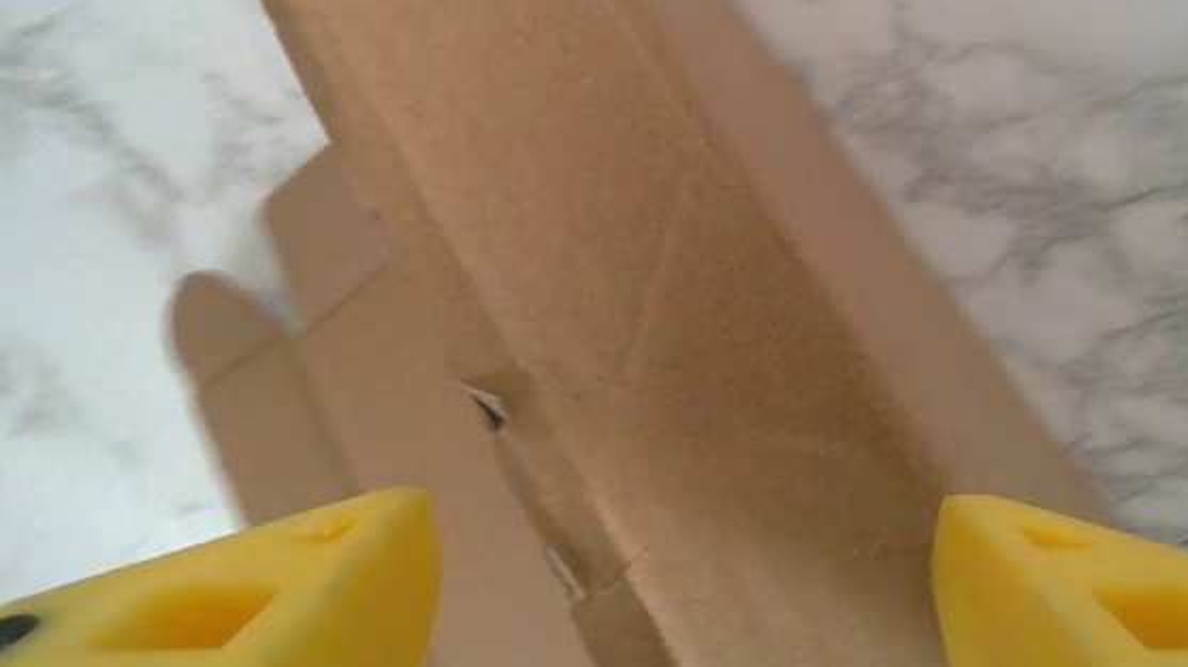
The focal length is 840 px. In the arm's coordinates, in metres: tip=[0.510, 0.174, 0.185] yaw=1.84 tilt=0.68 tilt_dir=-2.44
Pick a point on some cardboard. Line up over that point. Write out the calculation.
Cardboard: at (655, 346)
Where the gripper would land: (728, 509)
Error right in the picture ≈ -0.010 m
Error up in the picture ≈ 0.021 m
Picture right, in the arm's axes = (cos(yaw), sin(yaw)) = (cos(1.84), sin(1.84)) = (-0.266, 0.964)
Picture up, in the arm's axes = (-sin(yaw), cos(yaw)) = (-0.964, -0.266)
Move = error right × picture right + error up × picture up = -0.010 × (-0.266, 0.964) + 0.021 × (-0.964, -0.266) = (-0.018, -0.015) m
Target = tip + move = (0.510, 0.174) + (-0.018, -0.015) = (0.492, 0.159) m
Length of the move = √((-0.018)² + (-0.015)²) = 0.023 m
Lined up before moving (within 0.02 m)? 0.023 ≥ 0.02, so no
